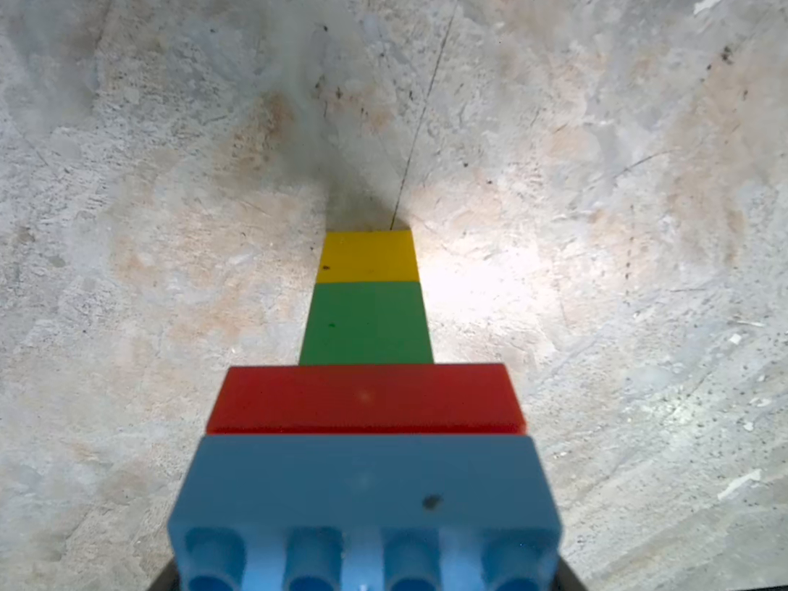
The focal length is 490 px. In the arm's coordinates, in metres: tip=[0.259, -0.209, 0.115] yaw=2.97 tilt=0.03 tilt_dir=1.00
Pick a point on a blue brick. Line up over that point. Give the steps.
Blue brick: at (353, 539)
Where the gripper would land: (366, 573)
Offset right in the picture ≈ -0.003 m
Offset up in the picture ≈ 0.022 m
Picture right, in the arm's axes = (cos(yaw), sin(yaw)) = (cos(2.97), sin(2.97)) = (-0.985, 0.171)
Picture up, in the arm's axes = (-sin(yaw), cos(yaw)) = (-0.171, -0.985)
Move = offset right * picture right + offset up * picture up = -0.003 * (-0.985, 0.171) + 0.022 * (-0.171, -0.985) = (-0.001, -0.022) m
Target = tip + move = (0.259, -0.209) + (-0.001, -0.022) = (0.258, -0.231) m
Length of the move = sqrt((-0.001)^2 + (-0.022)^2) = 0.022 m
Lined up before the move (within 0.02 m)? 0.022 >= 0.02, so no
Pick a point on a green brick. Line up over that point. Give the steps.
Green brick: at (368, 321)
Where the gripper would land: (366, 573)
Offset right in the picture ≈ -0.001 m
Offset up in the picture ≈ 0.022 m
Picture right, in the arm's axes = (cos(yaw), sin(yaw)) = (cos(2.97), sin(2.97)) = (-0.985, 0.171)
Picture up, in the arm's axes = (-sin(yaw), cos(yaw)) = (-0.171, -0.985)
Move = offset right * picture right + offset up * picture up = -0.001 * (-0.985, 0.171) + 0.022 * (-0.171, -0.985) = (-0.003, -0.022) m
Target = tip + move = (0.259, -0.209) + (-0.003, -0.022) = (0.256, -0.231) m
Length of the move = sqrt((-0.003)^2 + (-0.022)^2) = 0.022 m
Lined up before the move (within 0.02 m)? 0.022 >= 0.02, so no
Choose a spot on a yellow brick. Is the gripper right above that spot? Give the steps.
Yellow brick: at (358, 256)
Where the gripper would land: (366, 573)
Offset right in the picture ≈ -0.004 m
Offset up in the picture ≈ 0.024 m
Picture right, in the arm's axes = (cos(yaw), sin(yaw)) = (cos(2.97), sin(2.97)) = (-0.985, 0.171)
Picture up, in the arm's axes = (-sin(yaw), cos(yaw)) = (-0.171, -0.985)
Move = offset right * picture right + offset up * picture up = -0.004 * (-0.985, 0.171) + 0.024 * (-0.171, -0.985) = (0.000, -0.024) m
Target = tip + move = (0.259, -0.209) + (0.000, -0.024) = (0.259, -0.233) m
Length of the move = sqrt(0.000^2 + (-0.024)^2) = 0.024 m
Lined up (within 0.02 m)? 0.024 >= 0.02, so no
